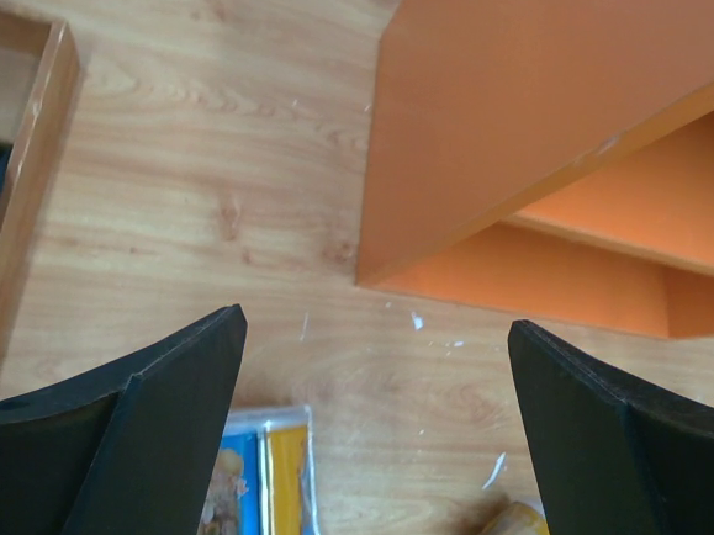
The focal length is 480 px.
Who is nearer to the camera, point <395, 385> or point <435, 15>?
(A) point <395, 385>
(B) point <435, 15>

(B) point <435, 15>

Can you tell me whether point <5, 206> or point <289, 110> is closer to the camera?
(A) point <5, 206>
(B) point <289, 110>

(A) point <5, 206>

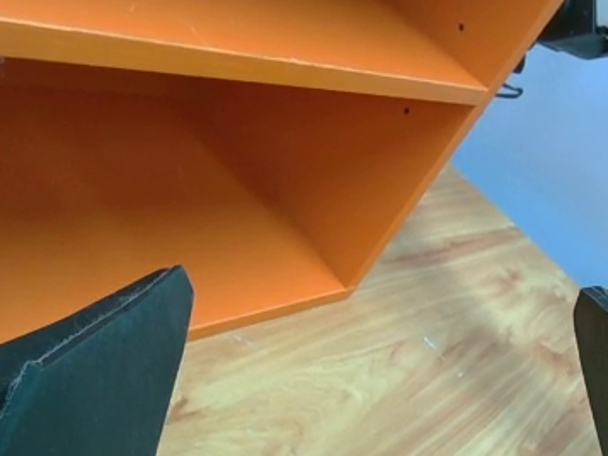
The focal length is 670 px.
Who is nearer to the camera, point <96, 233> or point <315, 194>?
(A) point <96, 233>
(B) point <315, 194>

(A) point <96, 233>

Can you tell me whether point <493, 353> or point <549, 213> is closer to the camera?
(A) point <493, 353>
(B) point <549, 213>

(A) point <493, 353>

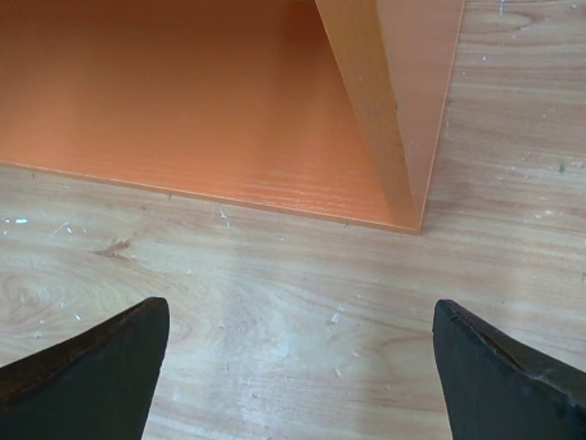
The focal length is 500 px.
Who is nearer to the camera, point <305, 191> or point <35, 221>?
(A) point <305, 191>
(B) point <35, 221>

(A) point <305, 191>

